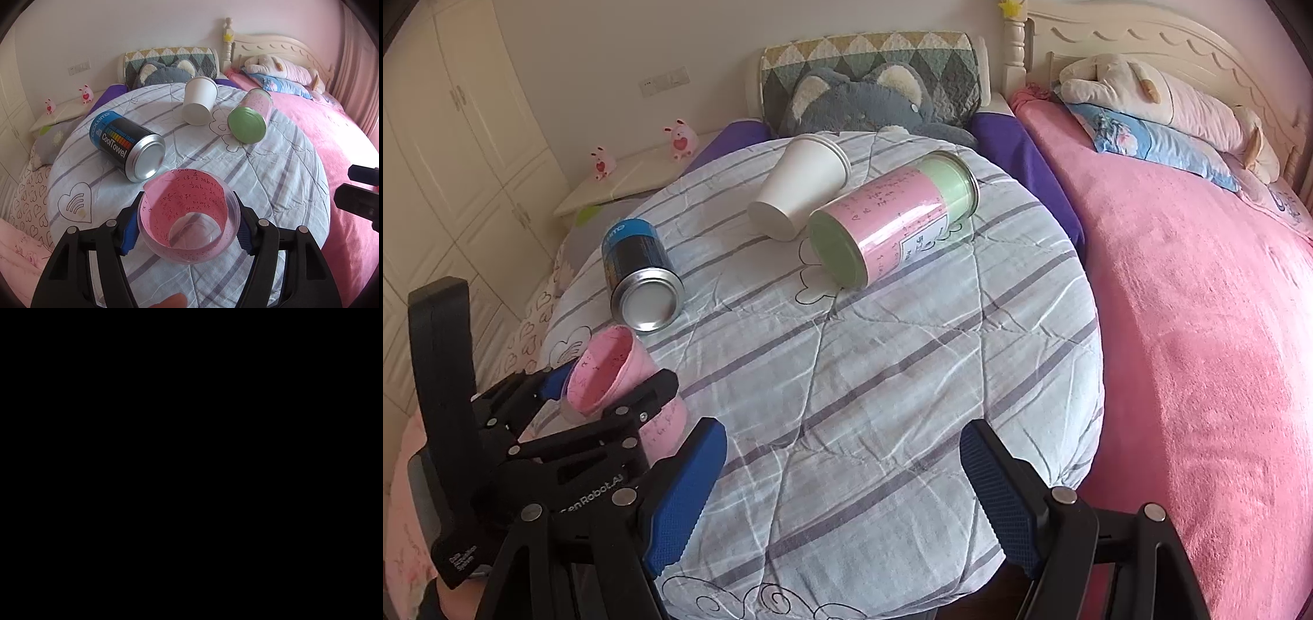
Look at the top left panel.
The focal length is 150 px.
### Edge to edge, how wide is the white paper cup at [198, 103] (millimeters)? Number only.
57

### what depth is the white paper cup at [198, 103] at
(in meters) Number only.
0.234

